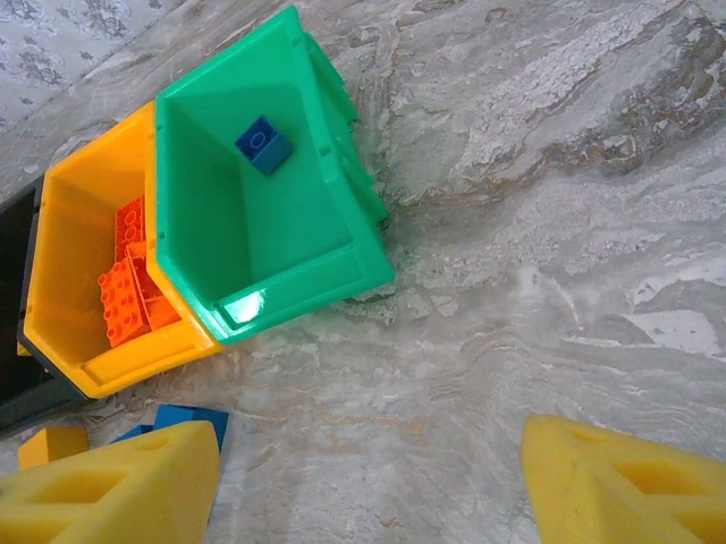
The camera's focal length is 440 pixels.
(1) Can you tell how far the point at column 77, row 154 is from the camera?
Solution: ~13.3 in
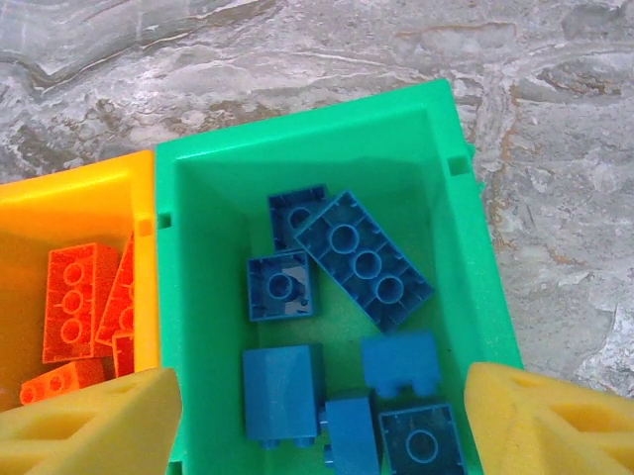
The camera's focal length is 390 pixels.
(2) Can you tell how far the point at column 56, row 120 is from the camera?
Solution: ~11.1 in
